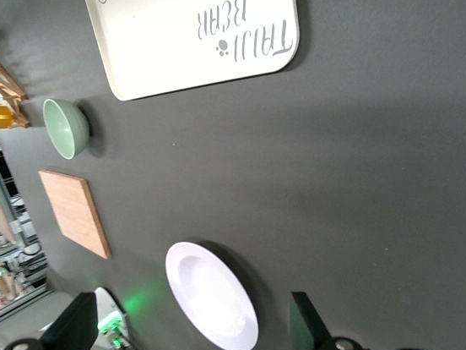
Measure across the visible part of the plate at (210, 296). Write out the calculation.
Physical size ≈ 21.5 cm
Opposite edges: (173, 246), (251, 349)
Size in pixels = sqrt((251 - 173)^2 + (349 - 246)^2) = 129 px
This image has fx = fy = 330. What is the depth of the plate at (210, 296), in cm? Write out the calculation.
Distance from the camera = focal length * physical size / size in pixels = 330 * 21.5 / 129 = 55.0 cm
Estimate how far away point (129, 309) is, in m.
0.992
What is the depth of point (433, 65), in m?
0.257
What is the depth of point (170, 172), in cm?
57.0
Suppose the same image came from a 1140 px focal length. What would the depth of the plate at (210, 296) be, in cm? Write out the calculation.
Distance from the camera = focal length * physical size / size in pixels = 1140 * 21.5 / 129 = 190.0 cm
